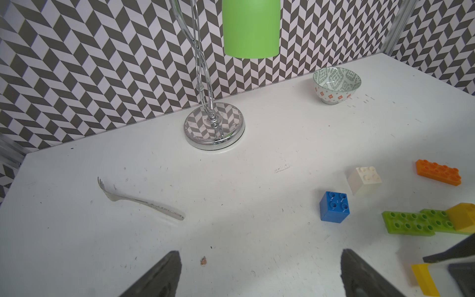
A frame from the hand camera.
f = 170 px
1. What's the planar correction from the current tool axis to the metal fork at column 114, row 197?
To line the gripper up with the metal fork at column 114, row 197 in its own frame, it should move 244 mm left and 105 mm down.
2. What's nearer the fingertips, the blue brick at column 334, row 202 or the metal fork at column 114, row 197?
It would be the blue brick.
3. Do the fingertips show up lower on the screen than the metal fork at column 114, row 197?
Yes.
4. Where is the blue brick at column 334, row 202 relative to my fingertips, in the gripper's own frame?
You'd move 126 mm right, 81 mm down and 133 mm forward.
